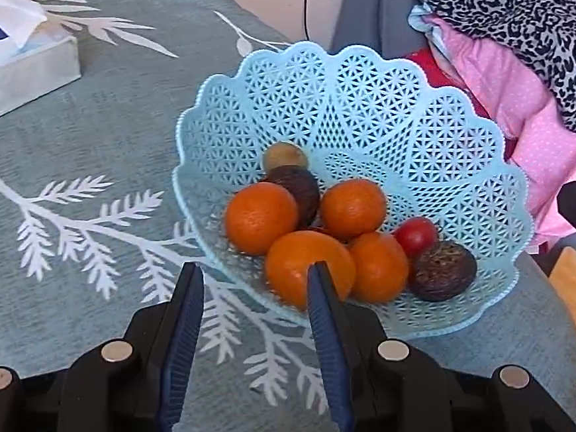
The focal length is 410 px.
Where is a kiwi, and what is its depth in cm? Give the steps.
Location: (284, 156)
Edges: (263, 159), (303, 153)
Span in pixels = √((303 - 263)² + (159 - 153)²) = 40 px
True span ≈ 2.6 cm
Depth = focal length · true span / span in pixels = 410 · 2.6 / 40 = 26.6 cm
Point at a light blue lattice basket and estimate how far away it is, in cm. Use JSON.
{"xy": [359, 104], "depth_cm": 29.8}
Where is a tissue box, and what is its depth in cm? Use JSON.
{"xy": [11, 57], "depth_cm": 25.6}
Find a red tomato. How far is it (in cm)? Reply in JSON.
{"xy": [416, 236], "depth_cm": 22.2}
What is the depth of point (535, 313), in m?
0.210
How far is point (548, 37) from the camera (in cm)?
91.9
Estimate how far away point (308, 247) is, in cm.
18.0
